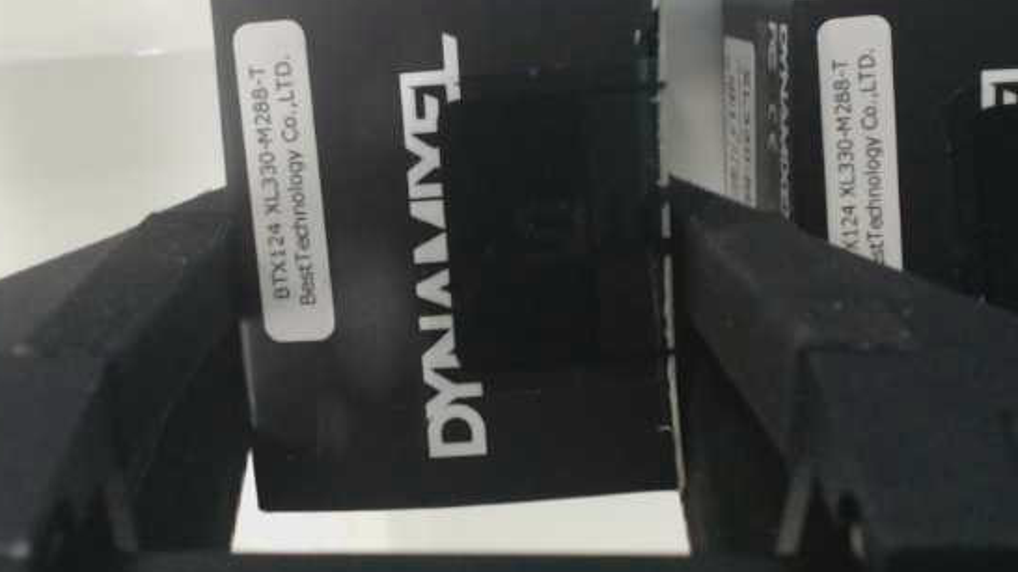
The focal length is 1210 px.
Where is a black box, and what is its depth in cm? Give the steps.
Position in the image: (440, 136)
Edges: (244, 256), (658, 223)
Apparent span = sqrt((658 - 244)^2 + (256 - 223)^2) = 415 px
True span ≈ 4.5 cm
Depth = focal length * true span / apparent span = 1210 * 4.5 / 415 = 13.1 cm
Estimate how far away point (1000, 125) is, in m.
0.140
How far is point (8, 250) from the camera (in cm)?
20.7
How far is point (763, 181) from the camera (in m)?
0.163
